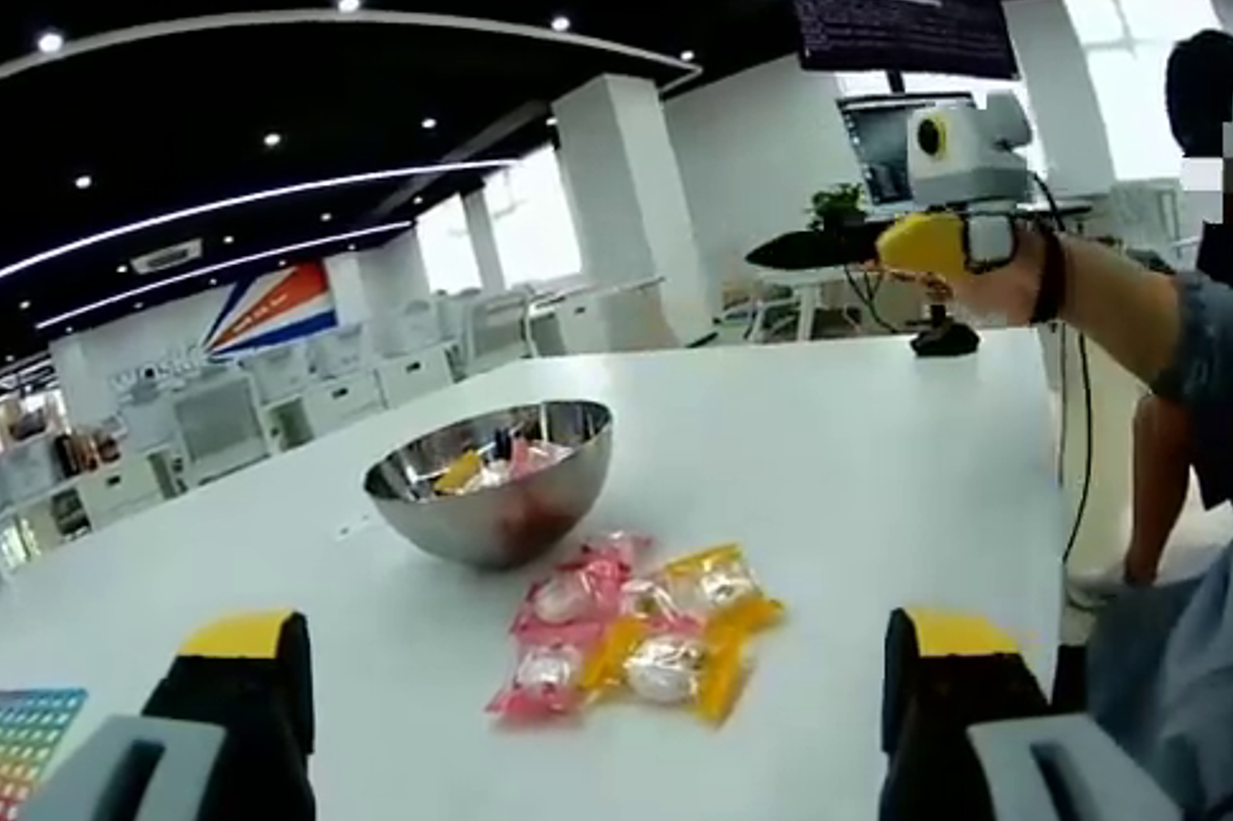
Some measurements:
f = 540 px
Tell me if the bowl at column 504, row 524 would slide into a 20 centimeters opening without touching the sides. Answer yes or no. -> Yes
Estimate the distance between the camera and the bowl at column 504, row 524. Round it. Use a full sentence. -> The distance from the camera to the bowl at column 504, row 524 is 33 centimeters.
